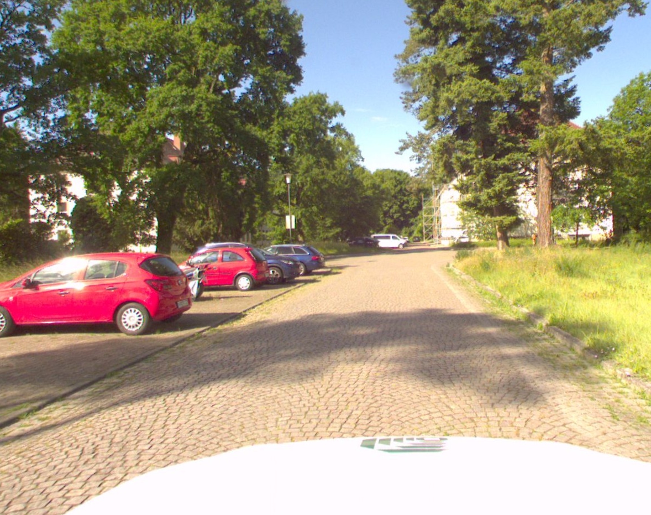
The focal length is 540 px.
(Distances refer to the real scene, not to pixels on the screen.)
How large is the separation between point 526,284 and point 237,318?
688cm

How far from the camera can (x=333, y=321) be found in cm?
1001

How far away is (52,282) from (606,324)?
9.65 metres

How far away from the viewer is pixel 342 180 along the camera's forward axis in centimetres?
7504

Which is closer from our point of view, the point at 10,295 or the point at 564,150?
the point at 10,295

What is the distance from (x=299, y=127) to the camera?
40.6m

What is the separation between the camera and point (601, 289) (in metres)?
11.5

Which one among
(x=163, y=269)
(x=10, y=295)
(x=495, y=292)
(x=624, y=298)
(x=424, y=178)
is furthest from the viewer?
(x=424, y=178)

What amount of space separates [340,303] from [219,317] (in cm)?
267

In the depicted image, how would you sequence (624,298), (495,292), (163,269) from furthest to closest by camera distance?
(495,292) > (163,269) > (624,298)

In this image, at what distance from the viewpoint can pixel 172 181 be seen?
3892 centimetres

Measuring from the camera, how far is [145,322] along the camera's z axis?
10.3 meters

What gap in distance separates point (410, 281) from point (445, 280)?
1.49 m

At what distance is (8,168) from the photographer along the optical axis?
37.8m

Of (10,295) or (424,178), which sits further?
(424,178)

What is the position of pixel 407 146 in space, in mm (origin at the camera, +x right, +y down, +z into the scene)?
(5790, -7540, 36125)

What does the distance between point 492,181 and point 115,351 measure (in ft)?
84.3

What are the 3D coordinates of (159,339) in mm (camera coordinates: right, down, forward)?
(-2710, 1356, 9617)

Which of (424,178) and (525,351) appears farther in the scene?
(424,178)

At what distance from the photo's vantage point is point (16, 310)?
10.6m

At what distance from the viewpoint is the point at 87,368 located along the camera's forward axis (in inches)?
304

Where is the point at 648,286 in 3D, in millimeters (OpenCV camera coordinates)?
(7716, 682, 11845)

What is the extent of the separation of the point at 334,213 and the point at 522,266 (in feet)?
204
